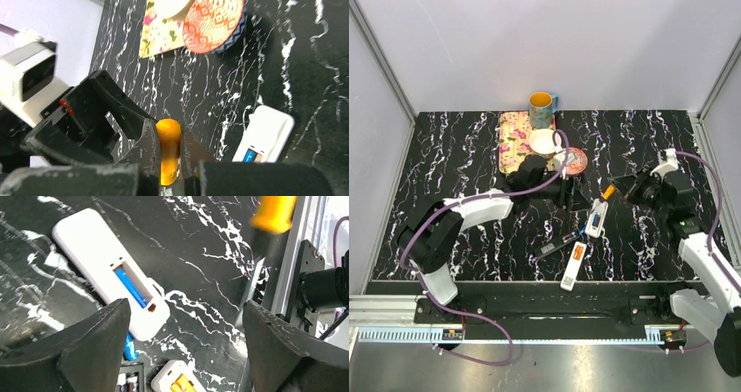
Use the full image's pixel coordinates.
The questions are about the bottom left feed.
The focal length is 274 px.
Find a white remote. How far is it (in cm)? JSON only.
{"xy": [112, 277], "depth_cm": 24.4}
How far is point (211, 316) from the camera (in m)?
0.335
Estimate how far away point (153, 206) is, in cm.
31.9
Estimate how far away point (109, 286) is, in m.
0.243
